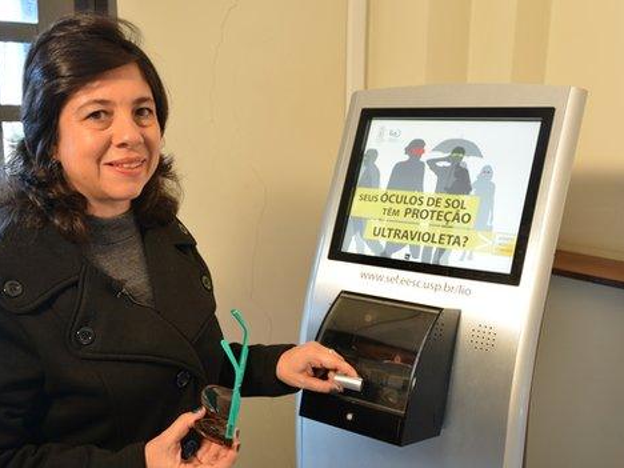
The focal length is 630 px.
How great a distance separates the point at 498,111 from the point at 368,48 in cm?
91

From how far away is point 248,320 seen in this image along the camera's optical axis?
2.00 metres

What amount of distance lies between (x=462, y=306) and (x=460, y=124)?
36cm

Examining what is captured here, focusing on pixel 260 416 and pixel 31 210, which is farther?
pixel 260 416

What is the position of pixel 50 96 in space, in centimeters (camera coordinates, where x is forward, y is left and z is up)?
(92, 39, 21)

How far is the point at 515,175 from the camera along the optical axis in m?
1.18

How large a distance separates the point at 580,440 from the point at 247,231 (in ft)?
3.61

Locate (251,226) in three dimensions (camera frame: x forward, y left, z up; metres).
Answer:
(1.95, 0.19, 0.02)

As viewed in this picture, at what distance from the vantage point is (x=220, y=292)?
1935mm

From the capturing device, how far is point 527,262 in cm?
114

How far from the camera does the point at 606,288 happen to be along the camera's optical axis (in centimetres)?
161

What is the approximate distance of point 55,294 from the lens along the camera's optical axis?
0.91m

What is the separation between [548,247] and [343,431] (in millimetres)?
571

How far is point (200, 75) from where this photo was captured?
1755 mm

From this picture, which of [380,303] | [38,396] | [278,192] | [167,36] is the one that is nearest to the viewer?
[38,396]

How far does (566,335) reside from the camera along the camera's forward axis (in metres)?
1.71

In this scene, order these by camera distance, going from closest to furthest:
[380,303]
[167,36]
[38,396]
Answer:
[38,396], [380,303], [167,36]

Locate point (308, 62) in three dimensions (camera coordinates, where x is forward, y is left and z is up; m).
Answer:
(1.95, 0.01, 0.53)

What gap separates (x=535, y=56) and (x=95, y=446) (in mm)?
1588

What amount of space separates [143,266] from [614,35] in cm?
136

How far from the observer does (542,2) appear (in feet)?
6.01

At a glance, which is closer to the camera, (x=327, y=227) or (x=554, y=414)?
(x=327, y=227)
